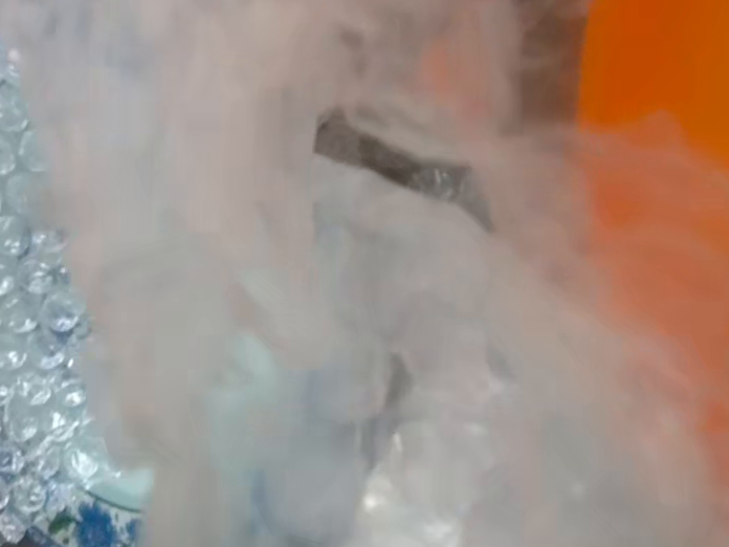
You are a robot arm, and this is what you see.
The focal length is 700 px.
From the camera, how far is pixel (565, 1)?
approx. 4.4 in
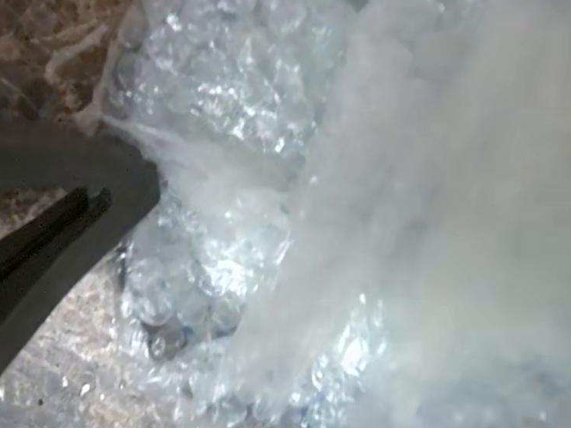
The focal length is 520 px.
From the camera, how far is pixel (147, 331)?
approx. 5.8 in
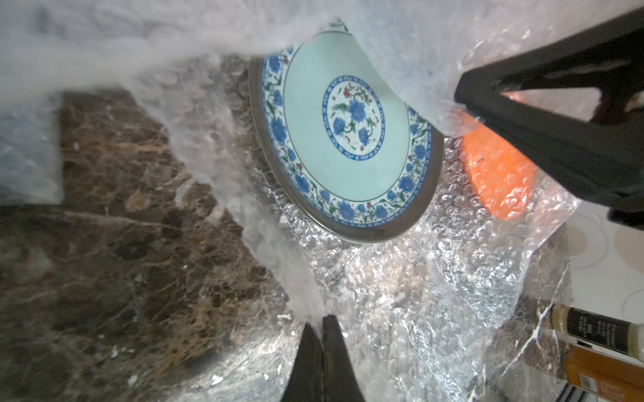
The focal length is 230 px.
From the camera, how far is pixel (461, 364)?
approx. 8.1 in
